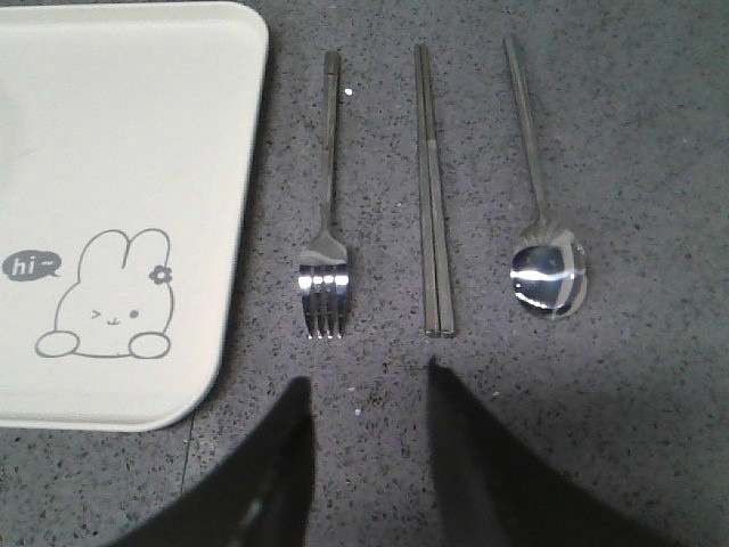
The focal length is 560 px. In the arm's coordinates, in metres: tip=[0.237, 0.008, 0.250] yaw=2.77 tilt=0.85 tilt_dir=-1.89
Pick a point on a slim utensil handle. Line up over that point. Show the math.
Slim utensil handle: pixel (509, 42)
Going straight down, the gripper lands at: (396, 489)
Error right in the picture ≈ 0.081 m
Error up in the picture ≈ 0.249 m
Picture right, in the arm's axes = (cos(yaw), sin(yaw)) = (cos(2.77), sin(2.77)) = (-0.932, 0.363)
Picture up, in the arm's axes = (-sin(yaw), cos(yaw)) = (-0.363, -0.932)
Move = error right × picture right + error up × picture up = 0.081 × (-0.932, 0.363) + 0.249 × (-0.363, -0.932) = (-0.166, -0.203) m
New position = tip + move = (0.237, 0.008) + (-0.166, -0.203) = (0.071, -0.195) m
Length of the move = √((-0.166)² + (-0.203)²) = 0.262 m
Lined up already (within 0.02 m)? 0.262 ≥ 0.02, so no
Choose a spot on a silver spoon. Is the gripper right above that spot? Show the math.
Silver spoon: pixel (550, 259)
Going straight down, the gripper lands at: (396, 489)
Error right in the picture ≈ 0.081 m
Error up in the picture ≈ 0.101 m
Picture right, in the arm's axes = (cos(yaw), sin(yaw)) = (cos(2.77), sin(2.77)) = (-0.932, 0.363)
Picture up, in the arm's axes = (-sin(yaw), cos(yaw)) = (-0.363, -0.932)
Move = error right × picture right + error up × picture up = 0.081 × (-0.932, 0.363) + 0.101 × (-0.363, -0.932) = (-0.112, -0.065) m
New position = tip + move = (0.237, 0.008) + (-0.112, -0.065) = (0.125, -0.057) m
Length of the move = √((-0.112)² + (-0.065)²) = 0.129 m
Lined up (within 0.02 m)? 0.129 ≥ 0.02, so no
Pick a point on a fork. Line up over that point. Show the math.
Fork: pixel (322, 259)
Going straight down, the gripper lands at: (396, 489)
Error right in the picture ≈ -0.030 m
Error up in the picture ≈ 0.102 m
Picture right, in the arm's axes = (cos(yaw), sin(yaw)) = (cos(2.77), sin(2.77)) = (-0.932, 0.363)
Picture up, in the arm's axes = (-sin(yaw), cos(yaw)) = (-0.363, -0.932)
Move = error right × picture right + error up × picture up = -0.030 × (-0.932, 0.363) + 0.102 × (-0.363, -0.932) = (-0.009, -0.106) m
New position = tip + move = (0.237, 0.008) + (-0.009, -0.106) = (0.228, -0.098) m
Length of the move = √((-0.009)² + (-0.106)²) = 0.106 m
Lined up already (within 0.02 m)? 0.106 ≥ 0.02, so no
